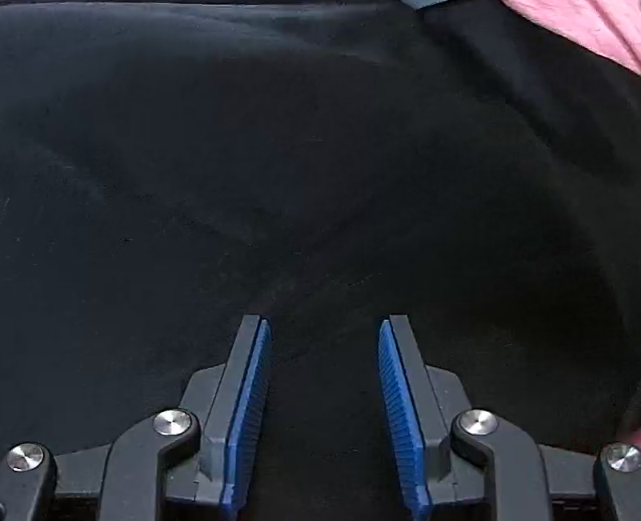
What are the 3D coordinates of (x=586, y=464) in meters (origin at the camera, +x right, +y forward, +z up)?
(0.046, 0.073, -0.038)

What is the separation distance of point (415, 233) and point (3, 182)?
133 millimetres

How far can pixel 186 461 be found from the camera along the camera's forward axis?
0.254ft

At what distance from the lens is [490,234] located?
0.18 meters

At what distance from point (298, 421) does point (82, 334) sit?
0.201ft

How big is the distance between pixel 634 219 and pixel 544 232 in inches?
3.30

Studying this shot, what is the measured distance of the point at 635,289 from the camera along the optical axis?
0.20 meters

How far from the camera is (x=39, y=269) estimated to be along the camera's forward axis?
11.7 centimetres

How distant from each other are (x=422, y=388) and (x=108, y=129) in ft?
0.37

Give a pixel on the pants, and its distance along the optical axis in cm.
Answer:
[95,158], 13.4 cm

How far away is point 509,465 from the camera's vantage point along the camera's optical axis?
0.07 m

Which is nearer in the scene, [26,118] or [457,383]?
[457,383]

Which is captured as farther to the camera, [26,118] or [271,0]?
[271,0]

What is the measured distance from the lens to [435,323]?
157 mm

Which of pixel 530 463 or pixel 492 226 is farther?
pixel 492 226

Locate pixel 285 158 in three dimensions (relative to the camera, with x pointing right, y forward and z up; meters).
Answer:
(-0.011, 0.154, 0.032)

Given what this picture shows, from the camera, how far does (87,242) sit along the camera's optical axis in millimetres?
126

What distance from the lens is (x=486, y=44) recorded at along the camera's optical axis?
213 mm
